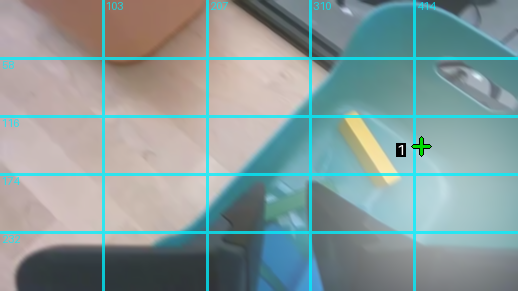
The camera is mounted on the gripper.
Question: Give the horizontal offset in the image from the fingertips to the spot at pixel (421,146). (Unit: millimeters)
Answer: 154 mm to the right.

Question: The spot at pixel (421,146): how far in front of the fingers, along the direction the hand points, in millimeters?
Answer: 156 mm.

